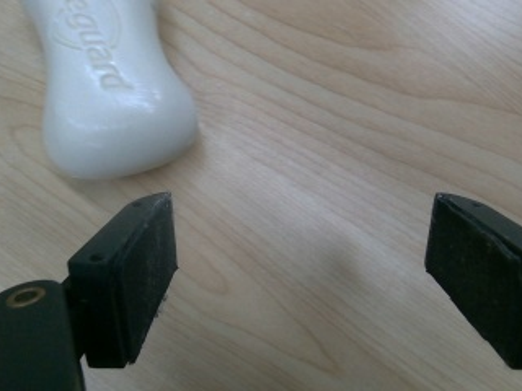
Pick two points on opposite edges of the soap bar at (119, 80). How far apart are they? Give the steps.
Real size: about 4.1 cm
Edges: (46, 92), (173, 72)
Size in the image = sqrt((173 - 46)^2 + (92 - 72)^2) = 129 px
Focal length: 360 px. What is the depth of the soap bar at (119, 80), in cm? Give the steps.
Distance from the camera = focal length * real size / size in the image = 360 * 4.1 / 129 = 11.4 cm
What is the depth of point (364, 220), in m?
0.139
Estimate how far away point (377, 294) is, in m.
0.133
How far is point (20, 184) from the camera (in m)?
0.132
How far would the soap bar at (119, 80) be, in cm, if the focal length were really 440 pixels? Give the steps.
Distance from the camera = focal length * real size / size in the image = 440 * 4.1 / 129 = 14.0 cm
